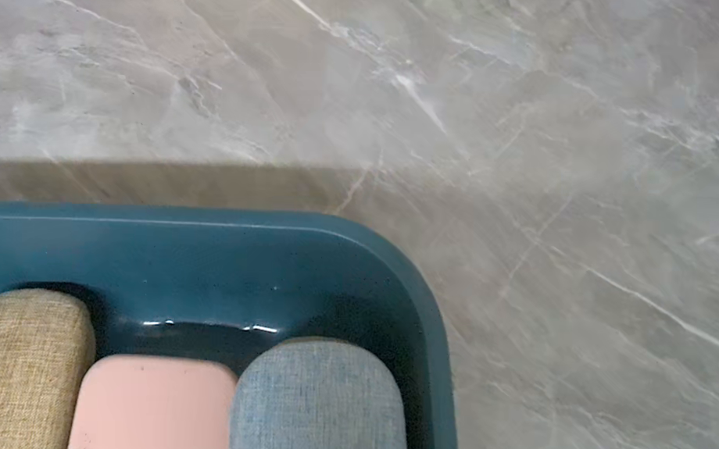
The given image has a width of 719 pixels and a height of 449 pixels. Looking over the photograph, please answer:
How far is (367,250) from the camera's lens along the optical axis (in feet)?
0.644

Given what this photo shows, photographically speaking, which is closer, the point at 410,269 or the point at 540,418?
the point at 410,269

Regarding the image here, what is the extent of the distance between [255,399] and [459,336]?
126 mm

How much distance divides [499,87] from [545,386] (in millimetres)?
162

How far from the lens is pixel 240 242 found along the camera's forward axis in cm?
20.5

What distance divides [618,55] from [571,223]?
0.364 feet

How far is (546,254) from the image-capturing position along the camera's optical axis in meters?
0.285

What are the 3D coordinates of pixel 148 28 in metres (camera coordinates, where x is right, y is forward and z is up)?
(-0.133, 0.337, 0.112)

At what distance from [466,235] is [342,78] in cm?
11.5

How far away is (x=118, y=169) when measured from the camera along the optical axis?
29.1 centimetres

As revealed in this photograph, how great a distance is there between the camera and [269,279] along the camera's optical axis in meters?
0.224

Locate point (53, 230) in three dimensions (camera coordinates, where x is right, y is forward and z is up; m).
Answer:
(-0.122, 0.199, -0.002)

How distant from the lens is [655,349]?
266 mm

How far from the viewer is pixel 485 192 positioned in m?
0.299

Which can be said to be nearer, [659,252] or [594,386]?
[594,386]

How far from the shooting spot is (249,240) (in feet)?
0.669

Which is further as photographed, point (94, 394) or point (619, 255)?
point (619, 255)
